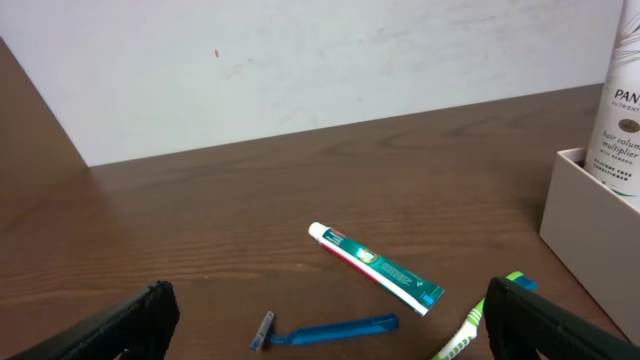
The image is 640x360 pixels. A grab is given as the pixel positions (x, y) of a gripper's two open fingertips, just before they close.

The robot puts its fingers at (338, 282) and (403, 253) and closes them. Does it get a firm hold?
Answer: Yes

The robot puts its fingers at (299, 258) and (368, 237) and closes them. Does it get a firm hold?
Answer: Yes

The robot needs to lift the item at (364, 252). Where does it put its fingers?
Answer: [[349, 282], [376, 251]]

